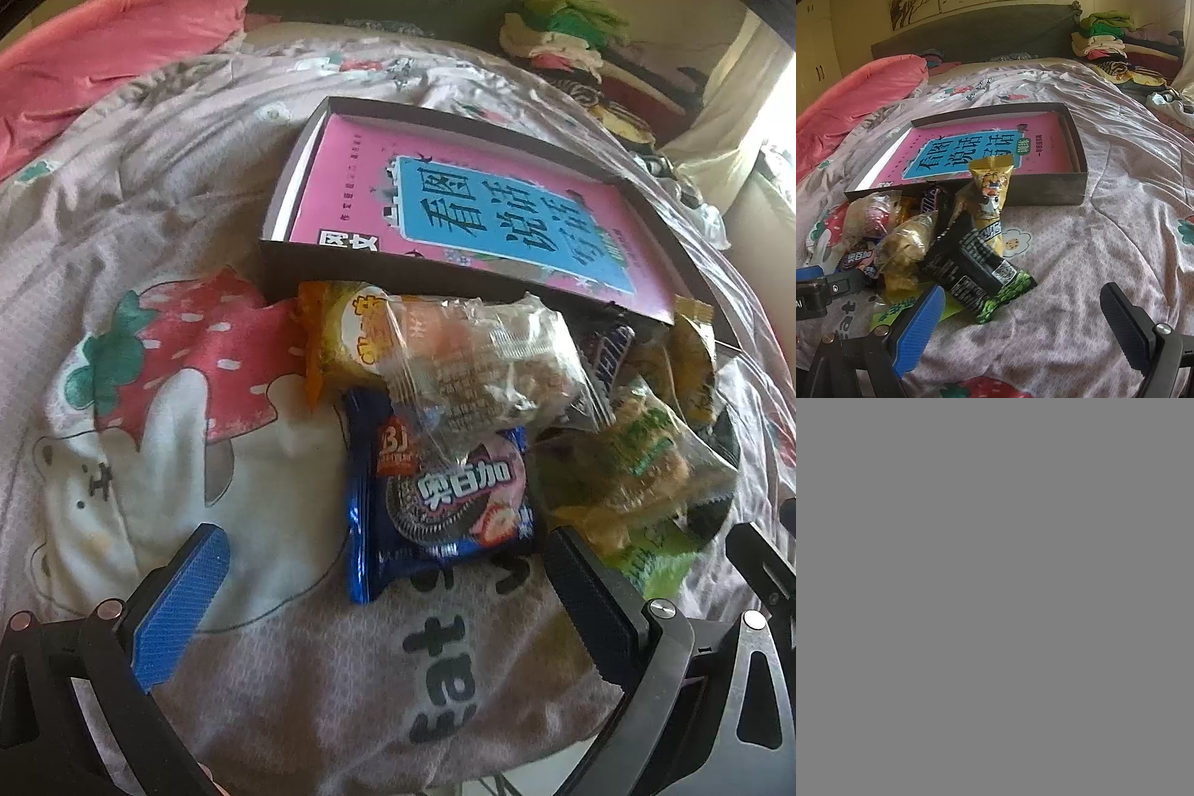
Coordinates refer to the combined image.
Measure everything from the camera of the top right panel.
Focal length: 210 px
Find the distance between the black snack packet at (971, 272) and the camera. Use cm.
Approximately 13.0 cm.
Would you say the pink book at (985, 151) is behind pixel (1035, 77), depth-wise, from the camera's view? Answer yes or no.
No.
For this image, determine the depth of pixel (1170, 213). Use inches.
Approximately 6.8 in.
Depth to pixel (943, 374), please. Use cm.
Approximately 10.6 cm.
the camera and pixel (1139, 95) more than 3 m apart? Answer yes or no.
No.
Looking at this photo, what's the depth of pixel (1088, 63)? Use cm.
Approximately 128.5 cm.
